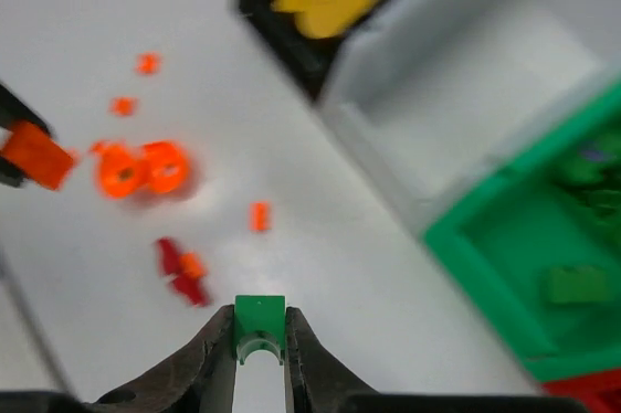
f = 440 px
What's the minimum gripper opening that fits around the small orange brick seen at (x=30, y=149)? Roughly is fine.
16mm
